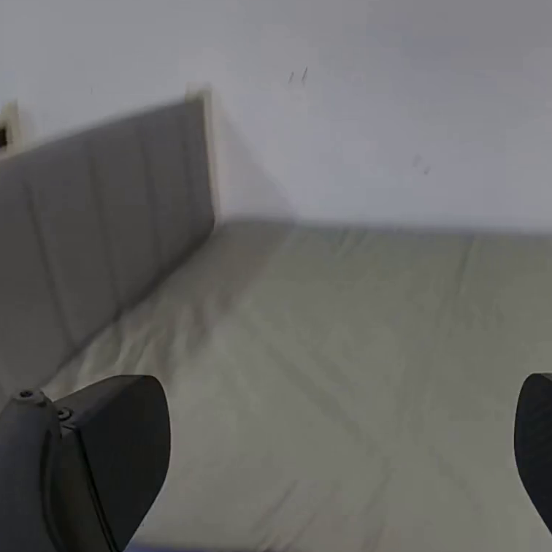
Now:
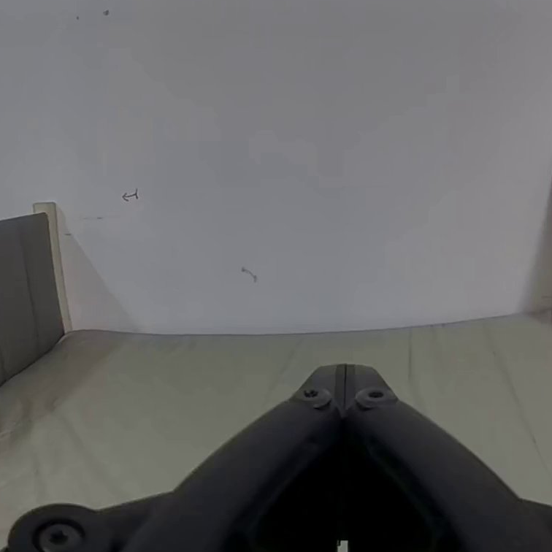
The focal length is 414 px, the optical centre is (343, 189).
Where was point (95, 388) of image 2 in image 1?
[269, 283]
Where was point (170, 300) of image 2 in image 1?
[334, 189]
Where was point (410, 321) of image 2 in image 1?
out of view
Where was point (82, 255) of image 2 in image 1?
[239, 142]
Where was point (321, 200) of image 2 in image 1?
[503, 96]
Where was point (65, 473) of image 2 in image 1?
[264, 385]
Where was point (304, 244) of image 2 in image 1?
[481, 140]
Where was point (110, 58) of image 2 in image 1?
out of view
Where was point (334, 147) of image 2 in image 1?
[519, 43]
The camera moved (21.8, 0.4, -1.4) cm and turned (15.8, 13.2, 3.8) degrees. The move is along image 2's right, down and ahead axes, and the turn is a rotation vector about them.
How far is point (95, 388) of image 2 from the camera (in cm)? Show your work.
In image 1: (269, 283)
Lens distortion: too large to triangulate
Depth by eye ≈ 71.8 cm
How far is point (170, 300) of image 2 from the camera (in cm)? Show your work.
In image 1: (334, 189)
Lens distortion: too large to triangulate
Depth by eye ≈ 108.2 cm
